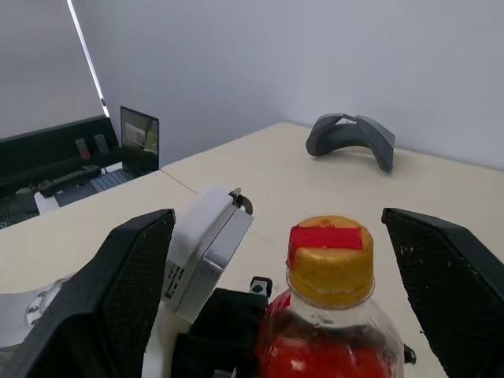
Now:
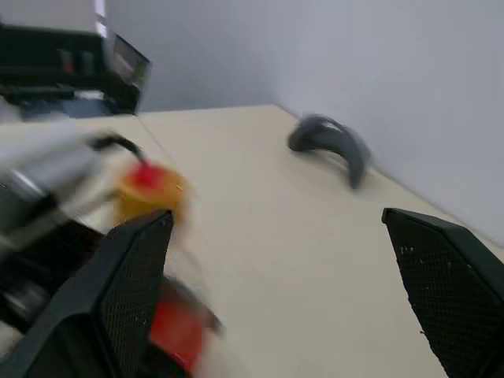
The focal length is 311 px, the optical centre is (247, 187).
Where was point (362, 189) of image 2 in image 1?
[396, 170]
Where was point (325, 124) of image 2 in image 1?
[338, 121]
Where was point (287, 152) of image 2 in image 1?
[310, 158]
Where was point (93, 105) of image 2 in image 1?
[117, 176]
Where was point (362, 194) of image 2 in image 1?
[397, 174]
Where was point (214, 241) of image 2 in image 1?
[269, 259]
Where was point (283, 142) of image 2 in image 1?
[304, 150]
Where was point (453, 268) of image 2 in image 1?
on the gripper
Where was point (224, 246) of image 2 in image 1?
[279, 261]
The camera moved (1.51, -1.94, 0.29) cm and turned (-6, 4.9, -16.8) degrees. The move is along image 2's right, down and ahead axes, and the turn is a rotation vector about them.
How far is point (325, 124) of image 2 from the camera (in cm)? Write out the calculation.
Same point in image 1: (338, 121)
Lens distortion: small
With the camera's turn undone = (338, 121) rotated by (6, -4.9, 16.8) degrees = (332, 114)
Disparity in y = 114 − 124 = -10 px
Pixels from centre = 114 − 187 = -73 px
Depth = (focal length × move down − pixels from centre × move ahead) / disparity = (311 × (-1.94) − (-73) × 0.29) / (-10) = (-603.34 − (-21.17)) / (-10) = -582.17 / (-10) = 58.2 cm
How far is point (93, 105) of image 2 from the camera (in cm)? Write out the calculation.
Same point in image 1: (117, 176)
Lens distortion: small
With the camera's turn undone = (117, 176) rotated by (6, -4.9, 16.8) degrees = (97, 99)
Disparity in y = 99 − 105 = -6 px, too small to triangulate
Estimated depth ≈ 93.5 cm
